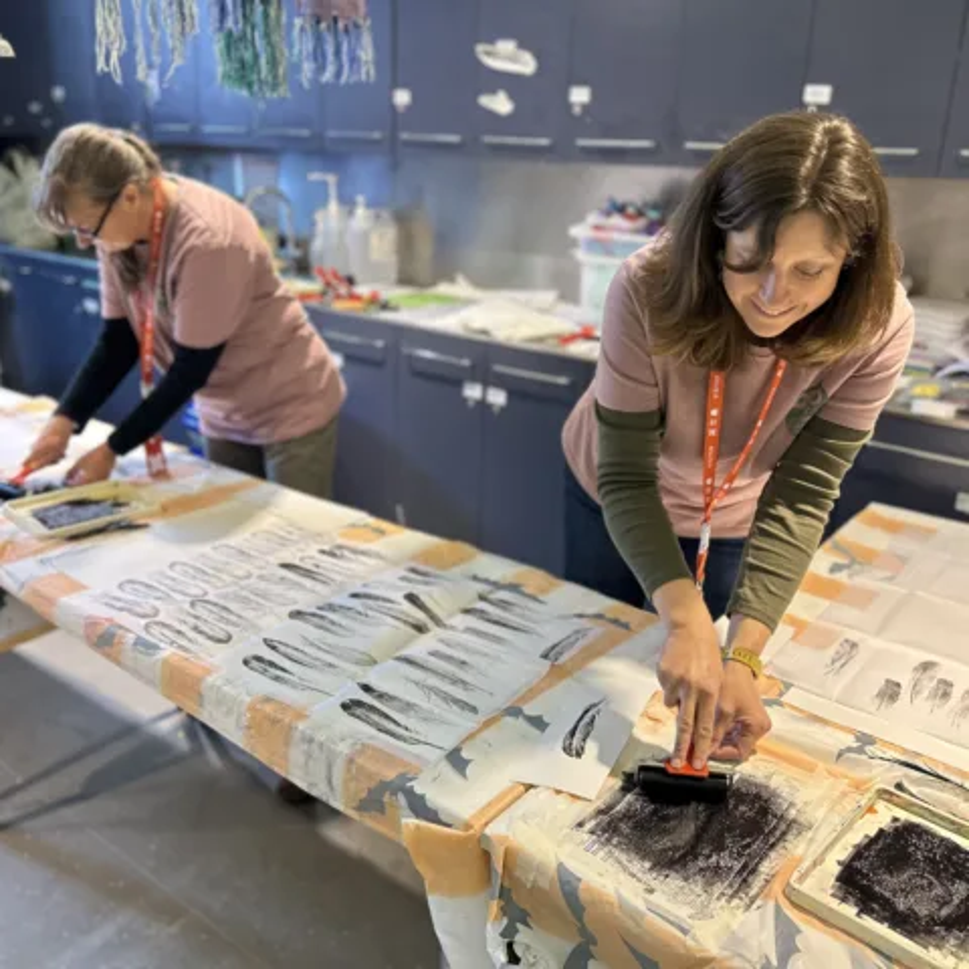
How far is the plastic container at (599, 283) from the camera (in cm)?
281.2
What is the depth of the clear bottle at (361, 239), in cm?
328.1
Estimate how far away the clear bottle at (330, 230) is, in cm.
334.8
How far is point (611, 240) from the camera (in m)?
2.754
